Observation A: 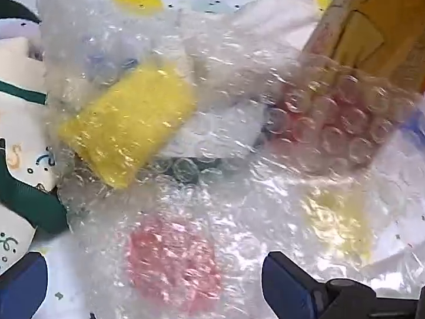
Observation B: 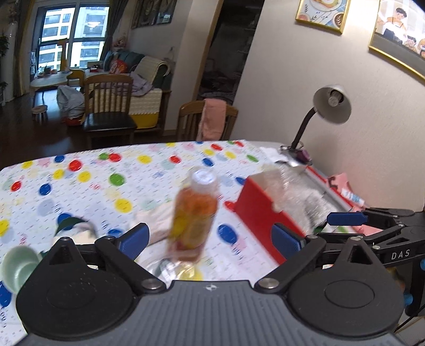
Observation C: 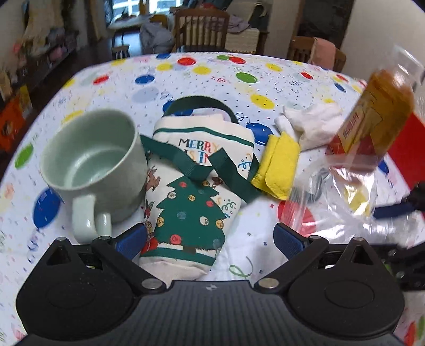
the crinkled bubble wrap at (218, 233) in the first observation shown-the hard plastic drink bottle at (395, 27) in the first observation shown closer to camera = the hard plastic drink bottle
